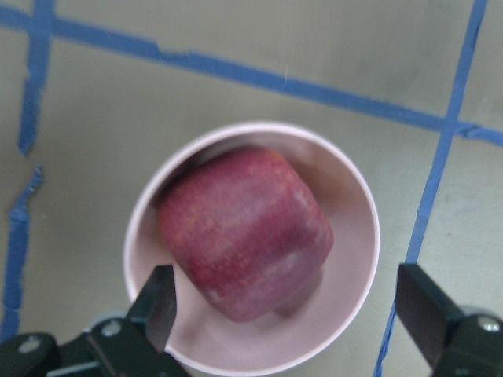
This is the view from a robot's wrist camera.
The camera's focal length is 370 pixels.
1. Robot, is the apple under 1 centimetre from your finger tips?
no
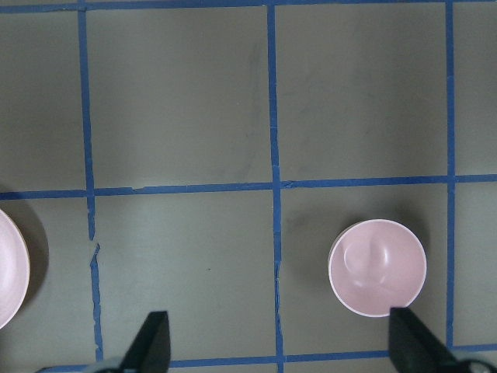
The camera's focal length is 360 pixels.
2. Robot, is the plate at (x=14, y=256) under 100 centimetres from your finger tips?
yes
